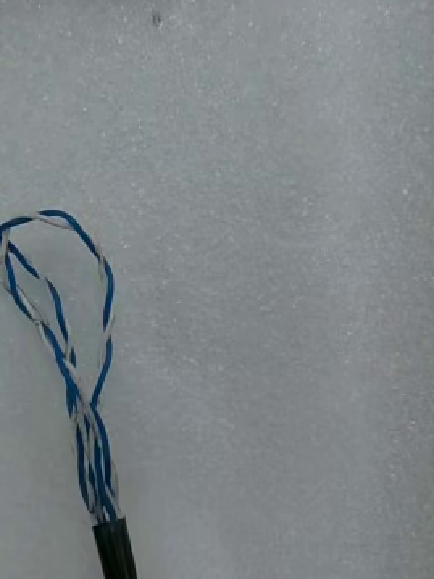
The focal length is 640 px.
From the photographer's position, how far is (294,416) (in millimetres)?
131

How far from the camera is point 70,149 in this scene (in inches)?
5.01

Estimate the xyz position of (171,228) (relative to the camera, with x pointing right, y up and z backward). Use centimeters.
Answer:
(-0.9, 1.2, -12.9)

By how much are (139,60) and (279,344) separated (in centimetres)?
6.2

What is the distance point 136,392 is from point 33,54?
69 mm

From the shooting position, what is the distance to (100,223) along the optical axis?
0.420ft

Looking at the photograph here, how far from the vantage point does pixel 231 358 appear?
0.130 m

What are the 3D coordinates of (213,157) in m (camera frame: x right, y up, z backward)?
(-0.001, 0.025, -0.129)

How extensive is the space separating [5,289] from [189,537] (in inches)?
2.55

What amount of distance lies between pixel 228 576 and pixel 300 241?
72 mm

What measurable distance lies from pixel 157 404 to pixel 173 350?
0.012 metres

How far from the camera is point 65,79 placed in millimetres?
127

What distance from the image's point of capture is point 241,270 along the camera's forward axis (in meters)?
0.130

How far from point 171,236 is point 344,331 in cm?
3.9

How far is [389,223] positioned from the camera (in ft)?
0.433

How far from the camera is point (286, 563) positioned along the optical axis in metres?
0.131

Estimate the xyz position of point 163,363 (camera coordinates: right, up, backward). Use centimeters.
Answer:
(-1.1, -1.5, -12.9)

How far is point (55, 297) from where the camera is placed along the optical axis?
0.128 meters
